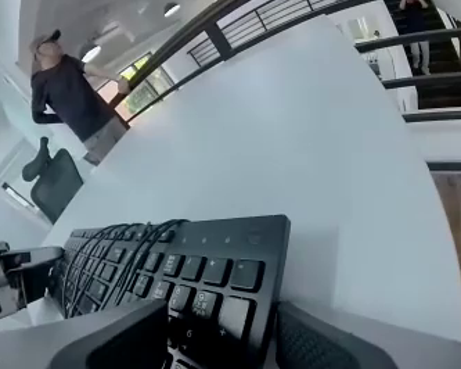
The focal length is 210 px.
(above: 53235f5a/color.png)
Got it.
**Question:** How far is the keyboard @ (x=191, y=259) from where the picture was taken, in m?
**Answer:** 0.111

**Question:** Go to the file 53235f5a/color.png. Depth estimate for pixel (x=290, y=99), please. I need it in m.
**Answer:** 0.268

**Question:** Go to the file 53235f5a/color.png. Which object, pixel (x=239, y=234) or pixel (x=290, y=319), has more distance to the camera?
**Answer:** pixel (x=239, y=234)

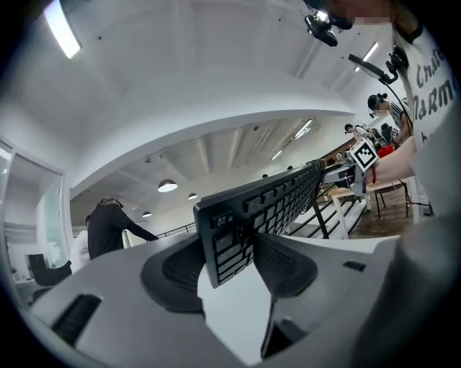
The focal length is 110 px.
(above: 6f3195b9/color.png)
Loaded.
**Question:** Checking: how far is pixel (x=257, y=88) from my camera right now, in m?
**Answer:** 1.617

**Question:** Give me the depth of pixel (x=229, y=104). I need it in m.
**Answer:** 1.514

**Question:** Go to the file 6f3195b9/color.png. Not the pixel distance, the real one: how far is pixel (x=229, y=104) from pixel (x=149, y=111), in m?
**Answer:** 1.388

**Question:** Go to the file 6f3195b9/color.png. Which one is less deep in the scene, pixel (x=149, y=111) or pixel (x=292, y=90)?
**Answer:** pixel (x=149, y=111)

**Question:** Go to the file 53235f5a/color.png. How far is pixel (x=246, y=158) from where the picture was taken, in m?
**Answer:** 0.222

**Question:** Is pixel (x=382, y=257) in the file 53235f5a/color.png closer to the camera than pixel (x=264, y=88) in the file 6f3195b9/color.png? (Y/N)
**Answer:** Y

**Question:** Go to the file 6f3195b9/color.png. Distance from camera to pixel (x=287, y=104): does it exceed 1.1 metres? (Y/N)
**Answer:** Y

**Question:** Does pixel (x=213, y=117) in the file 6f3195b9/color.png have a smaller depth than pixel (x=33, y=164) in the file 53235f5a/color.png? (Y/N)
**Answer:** N

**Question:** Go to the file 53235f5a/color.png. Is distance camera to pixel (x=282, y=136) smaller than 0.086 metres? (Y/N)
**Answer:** N

